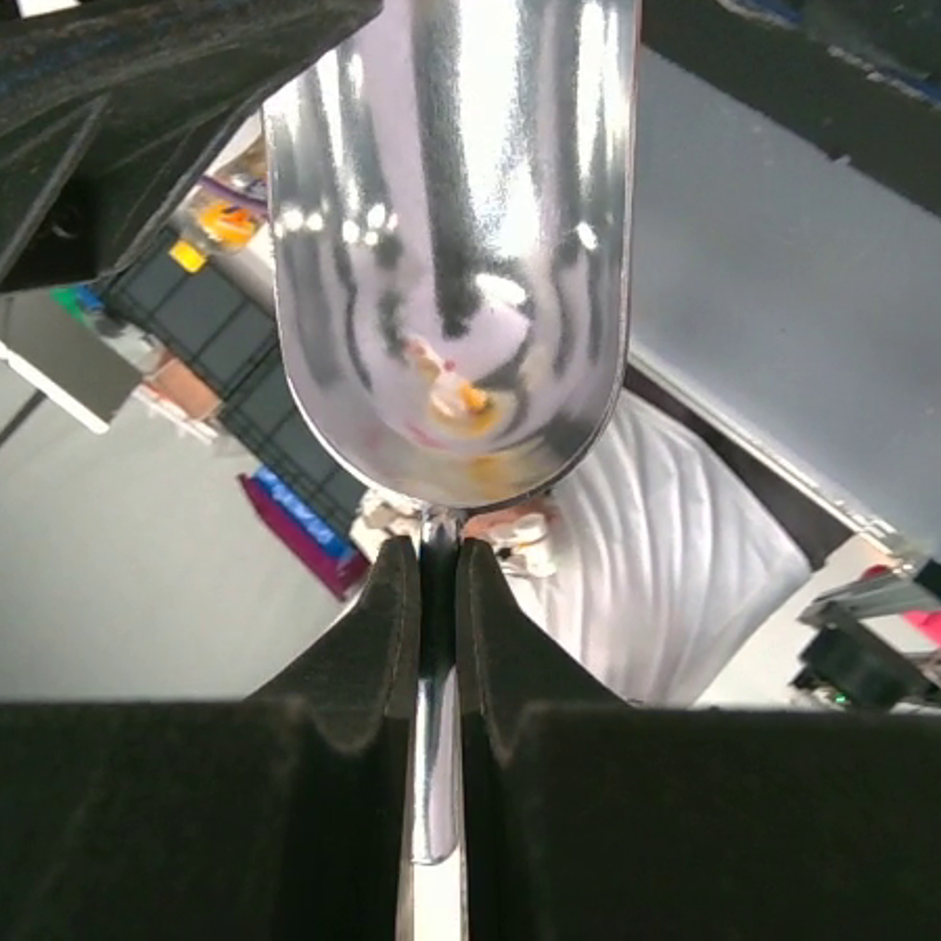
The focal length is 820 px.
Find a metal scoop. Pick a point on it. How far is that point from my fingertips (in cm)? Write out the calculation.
Where the fingertips would meet: pixel (444, 554), depth ≈ 14.9 cm
Metal scoop: pixel (454, 151), depth ≈ 11.5 cm
Ahead = object depth - fingertip depth = 11.5 - 14.9 = -3.4 cm
Right of the fingertips ≈ 0.2 cm
Down from the fingertips ≈ -6.1 cm
Distance = √(ahead² + right² + down²) = √((-3.4)² + 0.2² + (-6.1)²) = 7.0 cm
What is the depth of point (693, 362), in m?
0.680
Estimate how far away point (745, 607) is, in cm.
97.2
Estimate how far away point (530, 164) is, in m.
0.114
